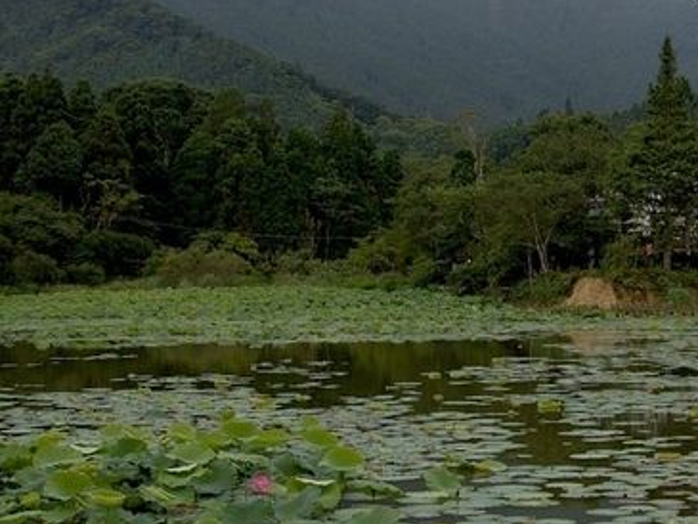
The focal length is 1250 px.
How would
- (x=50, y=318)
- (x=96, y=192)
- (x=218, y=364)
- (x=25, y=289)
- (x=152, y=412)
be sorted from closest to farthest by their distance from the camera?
1. (x=152, y=412)
2. (x=218, y=364)
3. (x=50, y=318)
4. (x=25, y=289)
5. (x=96, y=192)

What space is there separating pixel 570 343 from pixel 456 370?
6.16 meters

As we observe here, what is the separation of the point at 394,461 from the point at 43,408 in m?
5.35

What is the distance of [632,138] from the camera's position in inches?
1616

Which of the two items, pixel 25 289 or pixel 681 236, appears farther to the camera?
pixel 25 289

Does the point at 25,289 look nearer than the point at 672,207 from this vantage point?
No

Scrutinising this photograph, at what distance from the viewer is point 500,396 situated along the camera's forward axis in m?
13.1

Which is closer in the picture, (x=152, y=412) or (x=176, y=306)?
(x=152, y=412)

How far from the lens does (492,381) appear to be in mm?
15018

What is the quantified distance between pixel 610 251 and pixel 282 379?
2331cm

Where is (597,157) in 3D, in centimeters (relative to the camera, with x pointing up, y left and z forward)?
(346, -826, 4079)

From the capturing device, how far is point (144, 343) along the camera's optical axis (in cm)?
2446

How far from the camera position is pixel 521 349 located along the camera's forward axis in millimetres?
21380

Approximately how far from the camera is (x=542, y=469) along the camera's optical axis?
8282mm

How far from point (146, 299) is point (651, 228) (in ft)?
55.5

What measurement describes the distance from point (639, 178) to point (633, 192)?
595mm

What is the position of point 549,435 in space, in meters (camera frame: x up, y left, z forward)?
(-1.42, -1.64, 10.04)

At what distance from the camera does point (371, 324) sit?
29.8m

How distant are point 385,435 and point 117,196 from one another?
5299 cm

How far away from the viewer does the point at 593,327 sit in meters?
28.2

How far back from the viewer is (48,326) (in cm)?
3108

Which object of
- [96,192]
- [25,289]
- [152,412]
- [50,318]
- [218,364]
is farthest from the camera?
[96,192]

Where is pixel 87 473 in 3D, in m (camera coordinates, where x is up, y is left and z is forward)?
(-1.17, 1.42, 7.17)
